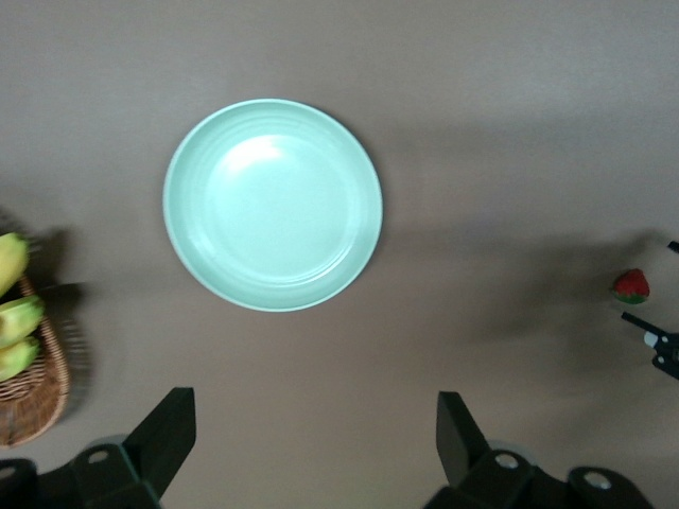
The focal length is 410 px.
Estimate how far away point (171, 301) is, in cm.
42.9
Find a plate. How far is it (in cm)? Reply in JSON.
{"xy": [272, 195], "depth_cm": 39.0}
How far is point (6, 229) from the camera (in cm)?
40.0
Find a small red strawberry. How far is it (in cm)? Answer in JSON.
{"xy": [630, 286], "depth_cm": 41.7}
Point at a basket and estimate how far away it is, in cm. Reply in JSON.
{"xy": [34, 397], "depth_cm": 44.9}
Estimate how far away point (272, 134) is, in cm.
36.9
